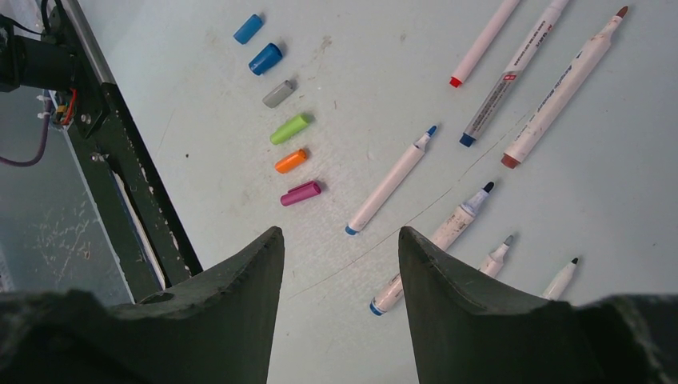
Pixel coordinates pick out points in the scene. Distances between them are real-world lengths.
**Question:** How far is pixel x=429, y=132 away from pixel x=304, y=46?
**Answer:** 5.7 inches

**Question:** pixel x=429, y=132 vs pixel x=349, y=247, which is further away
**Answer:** pixel x=349, y=247

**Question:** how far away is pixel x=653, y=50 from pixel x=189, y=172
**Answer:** 16.4 inches

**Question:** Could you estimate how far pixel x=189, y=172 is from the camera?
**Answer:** 15.7 inches

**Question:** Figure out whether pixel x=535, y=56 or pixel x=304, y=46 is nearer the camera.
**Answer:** pixel x=535, y=56

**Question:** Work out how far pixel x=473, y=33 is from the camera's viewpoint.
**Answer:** 9.7 inches

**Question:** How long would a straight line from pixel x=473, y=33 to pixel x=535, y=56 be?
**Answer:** 1.8 inches

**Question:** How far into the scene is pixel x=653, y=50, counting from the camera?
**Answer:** 7.9 inches

